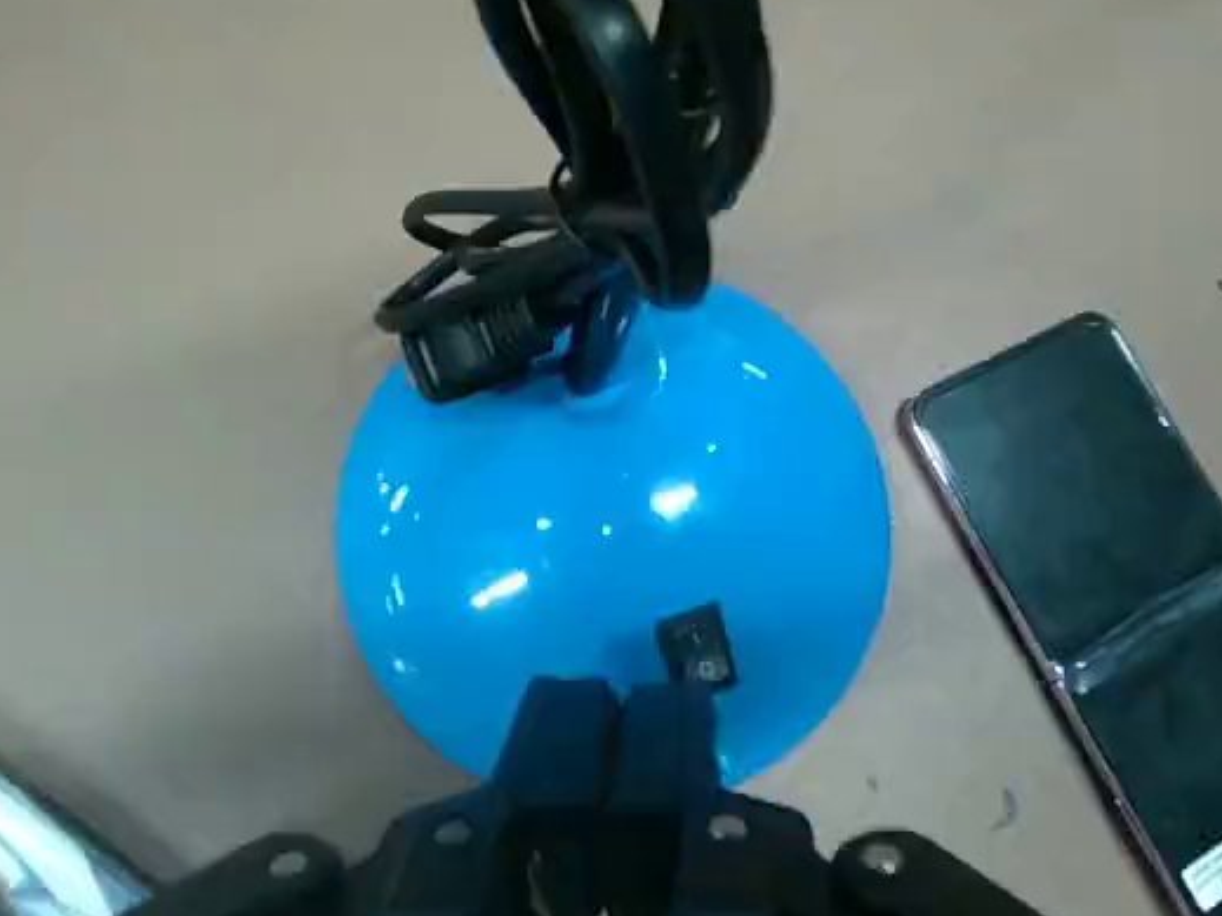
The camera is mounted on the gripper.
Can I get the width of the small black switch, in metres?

0.014 m

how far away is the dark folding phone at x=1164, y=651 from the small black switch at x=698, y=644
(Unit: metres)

0.136 m

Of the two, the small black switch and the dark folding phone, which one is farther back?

The dark folding phone

